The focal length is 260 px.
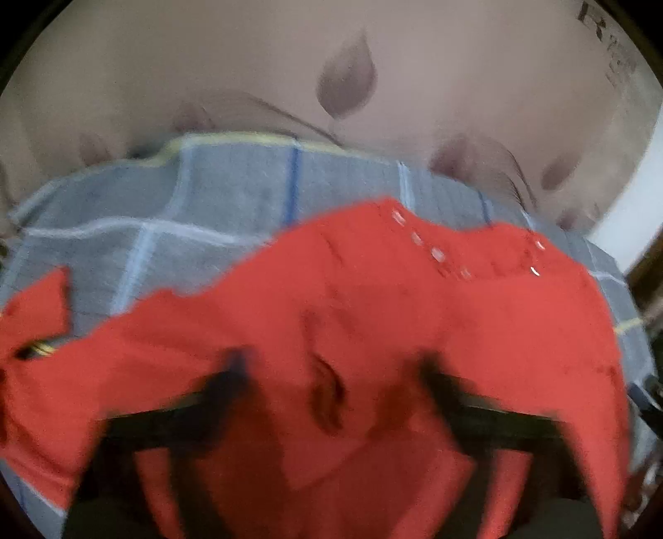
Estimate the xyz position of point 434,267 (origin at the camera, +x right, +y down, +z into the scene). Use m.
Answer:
(0.067, -0.008, 0.160)

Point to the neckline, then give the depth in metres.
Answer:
[435, 252], 0.168 metres

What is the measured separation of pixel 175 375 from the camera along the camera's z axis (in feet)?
0.274

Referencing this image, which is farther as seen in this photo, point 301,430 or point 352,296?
point 352,296

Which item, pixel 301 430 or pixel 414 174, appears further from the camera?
pixel 414 174

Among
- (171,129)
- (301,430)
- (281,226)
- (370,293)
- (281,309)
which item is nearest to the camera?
(301,430)

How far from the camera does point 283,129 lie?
0.670 feet

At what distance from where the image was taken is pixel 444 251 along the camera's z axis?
170 millimetres

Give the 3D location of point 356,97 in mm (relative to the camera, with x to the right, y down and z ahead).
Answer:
(23, -178, 202)

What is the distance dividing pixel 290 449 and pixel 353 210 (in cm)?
14.9

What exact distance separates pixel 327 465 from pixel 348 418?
0.023m

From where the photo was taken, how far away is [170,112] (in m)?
0.183

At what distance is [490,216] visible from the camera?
9.05 inches

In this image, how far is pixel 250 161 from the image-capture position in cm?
18.7

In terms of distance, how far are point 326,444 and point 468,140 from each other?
0.302 m

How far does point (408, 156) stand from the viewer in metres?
0.231

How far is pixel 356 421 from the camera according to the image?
0.097m

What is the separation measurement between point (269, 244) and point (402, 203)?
0.405ft
